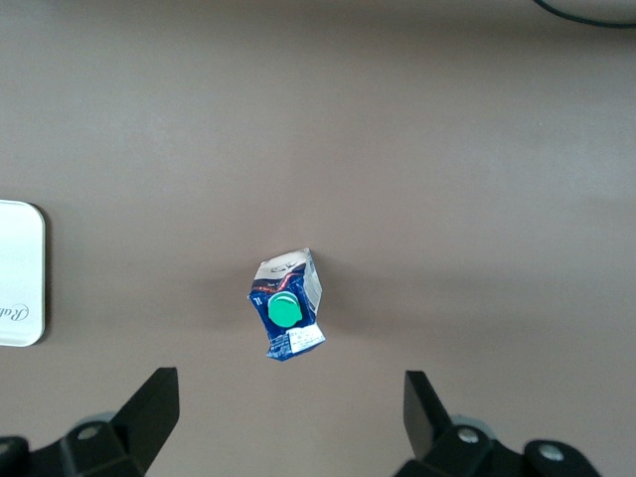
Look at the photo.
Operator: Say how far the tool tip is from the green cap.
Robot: 21.9 centimeters
